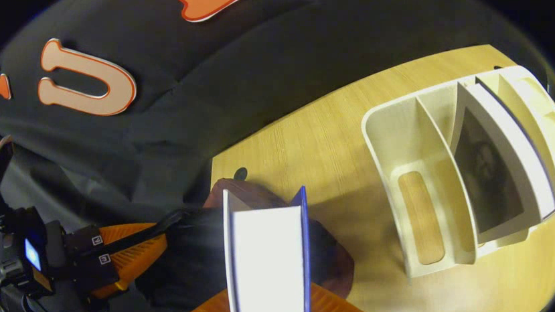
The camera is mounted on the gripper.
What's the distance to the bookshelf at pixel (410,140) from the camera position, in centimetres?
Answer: That's 29.3 centimetres.
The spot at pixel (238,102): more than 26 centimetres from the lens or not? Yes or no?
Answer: yes
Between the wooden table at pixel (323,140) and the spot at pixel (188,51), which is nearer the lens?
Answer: It's the spot at pixel (188,51).
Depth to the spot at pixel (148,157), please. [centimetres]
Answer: 63.7 centimetres from the camera.
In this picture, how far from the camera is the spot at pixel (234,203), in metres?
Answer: 0.109 metres or so.
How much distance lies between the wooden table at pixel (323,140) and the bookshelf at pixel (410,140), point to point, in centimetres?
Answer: roughly 24.4 centimetres
